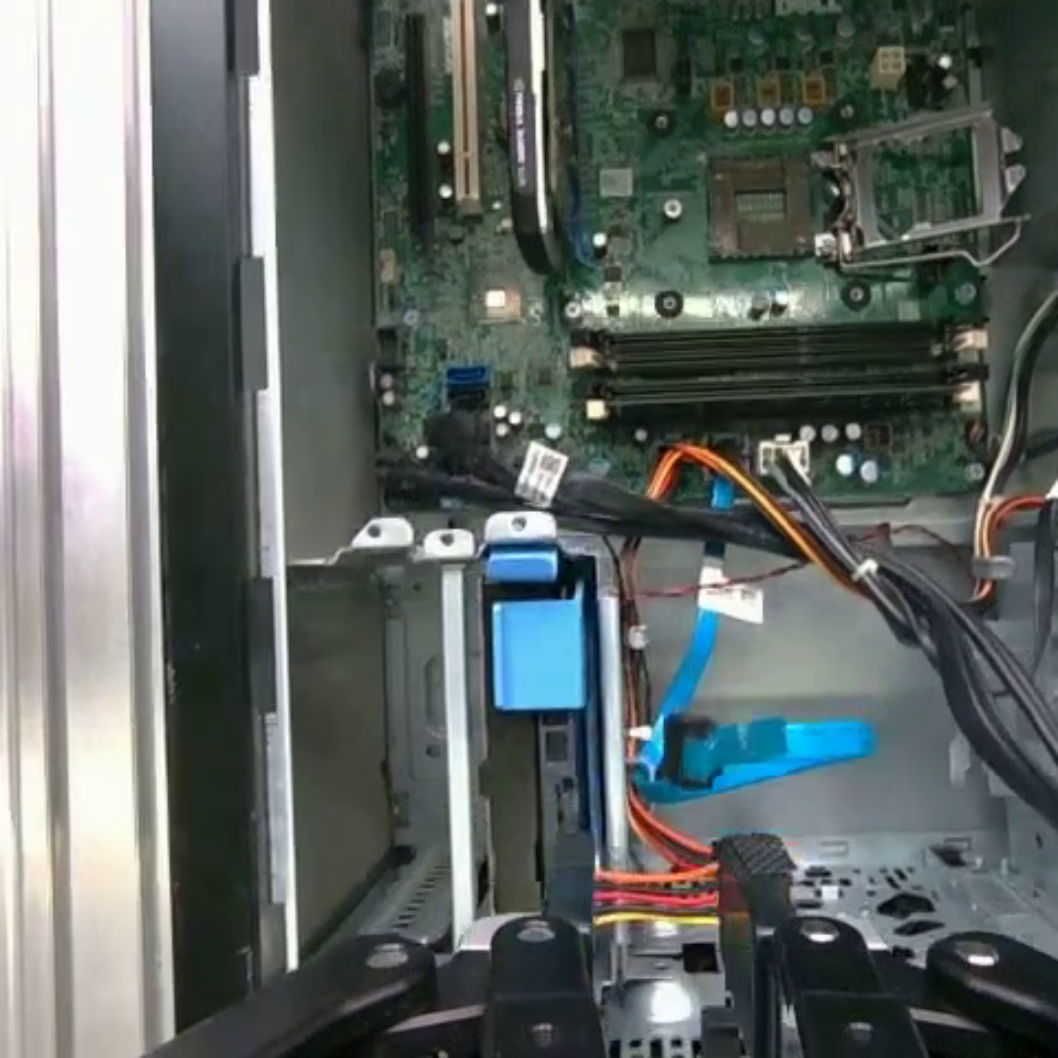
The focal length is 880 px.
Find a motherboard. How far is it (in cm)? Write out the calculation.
Position in the image: (706, 221)
Edges: (378, 251), (988, 251)
Size in the image = 988 − 378 = 610 px
Actual size ≈ 24.0 cm
Distance = focal length × actual size ÷ size in the image = 880 × 24.0 ÷ 610 = 34.6 cm
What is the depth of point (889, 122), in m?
0.349
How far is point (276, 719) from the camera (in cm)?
20.4
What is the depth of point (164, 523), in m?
0.199
